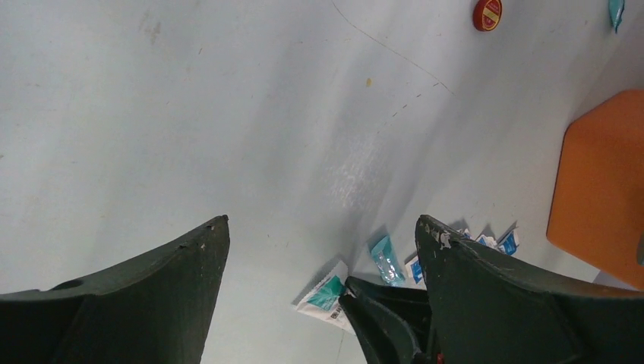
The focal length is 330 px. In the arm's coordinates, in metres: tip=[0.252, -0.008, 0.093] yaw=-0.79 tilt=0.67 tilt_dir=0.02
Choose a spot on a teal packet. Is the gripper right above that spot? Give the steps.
Teal packet: pixel (383, 254)
Where the gripper would land: (259, 167)
Gap right in the picture ≈ 0.113 m
Gap up in the picture ≈ -0.110 m
Picture right, in the arm's axes = (cos(yaw), sin(yaw)) = (cos(-0.79), sin(-0.79)) = (0.704, -0.710)
Picture up, in the arm's axes = (-sin(yaw), cos(yaw)) = (0.710, 0.704)
Move = gap right × picture right + gap up × picture up = 0.113 × (0.704, -0.710) + (-0.110) × (0.710, 0.704) = (0.001, -0.158) m
New position = tip + move = (0.252, -0.008) + (0.001, -0.158) = (0.253, -0.166) m
Length of the move = √(0.001² + (-0.158)²) = 0.158 m
Lined up (within 0.02 m)? 0.158 ≥ 0.02, so no
